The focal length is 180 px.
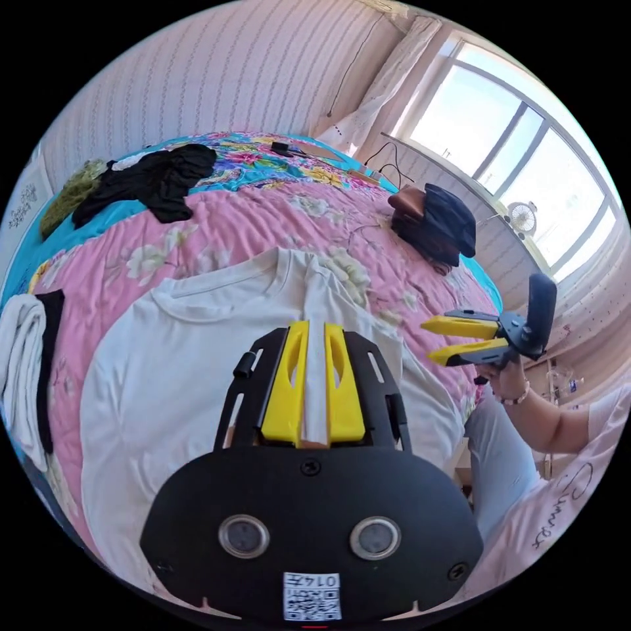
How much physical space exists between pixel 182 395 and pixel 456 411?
557 millimetres

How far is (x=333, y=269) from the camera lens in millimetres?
440

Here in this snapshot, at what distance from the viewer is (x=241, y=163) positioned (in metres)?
0.623

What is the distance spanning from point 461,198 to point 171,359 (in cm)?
216.2

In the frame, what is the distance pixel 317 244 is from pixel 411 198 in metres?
0.531

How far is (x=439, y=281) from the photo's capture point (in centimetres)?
59.2

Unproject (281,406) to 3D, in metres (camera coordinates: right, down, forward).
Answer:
(-0.015, 0.034, 0.069)

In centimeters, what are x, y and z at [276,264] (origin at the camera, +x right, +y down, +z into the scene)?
(-9.4, -12.2, 38.5)

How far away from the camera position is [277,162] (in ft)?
2.319

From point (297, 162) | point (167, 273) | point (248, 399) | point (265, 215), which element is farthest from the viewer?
point (297, 162)

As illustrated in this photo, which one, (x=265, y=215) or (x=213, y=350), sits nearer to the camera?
(x=213, y=350)

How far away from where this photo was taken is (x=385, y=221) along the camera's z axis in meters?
0.677

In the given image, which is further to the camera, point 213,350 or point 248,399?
point 213,350

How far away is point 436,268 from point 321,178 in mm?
670

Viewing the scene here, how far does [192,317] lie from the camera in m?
0.272

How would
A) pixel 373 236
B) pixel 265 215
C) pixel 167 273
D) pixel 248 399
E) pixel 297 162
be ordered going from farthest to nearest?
pixel 297 162, pixel 373 236, pixel 265 215, pixel 167 273, pixel 248 399

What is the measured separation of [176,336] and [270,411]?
0.916ft

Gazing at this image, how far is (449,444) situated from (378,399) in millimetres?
415

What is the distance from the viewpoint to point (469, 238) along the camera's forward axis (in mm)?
552

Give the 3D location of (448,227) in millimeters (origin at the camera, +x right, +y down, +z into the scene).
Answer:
(510, -370, 570)

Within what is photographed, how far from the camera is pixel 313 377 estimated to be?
0.284 meters

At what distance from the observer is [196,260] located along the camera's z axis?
12.63 inches
